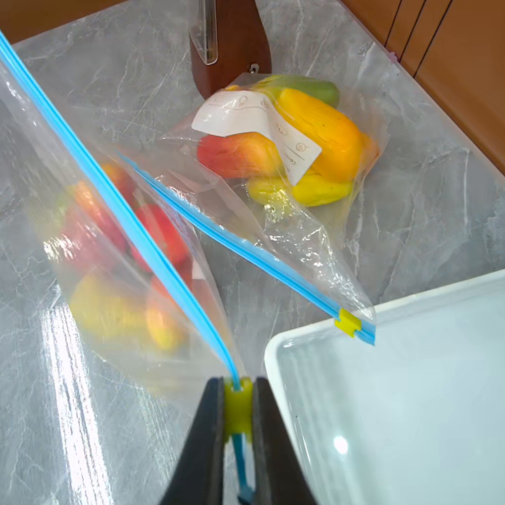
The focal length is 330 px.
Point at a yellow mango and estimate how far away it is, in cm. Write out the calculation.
Position in the image: (310, 115)
Endpoints: (283, 116), (362, 162)
Span in pixels = sqrt((362 - 283)**2 + (162 - 116)**2) = 91 px
Physical span ~ 9.5 cm
Depth = focal length * physical span / span in pixels = 330 * 9.5 / 91 = 34.5 cm
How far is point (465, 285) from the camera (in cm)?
29.1
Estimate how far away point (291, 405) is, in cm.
33.1
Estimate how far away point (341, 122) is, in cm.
35.0
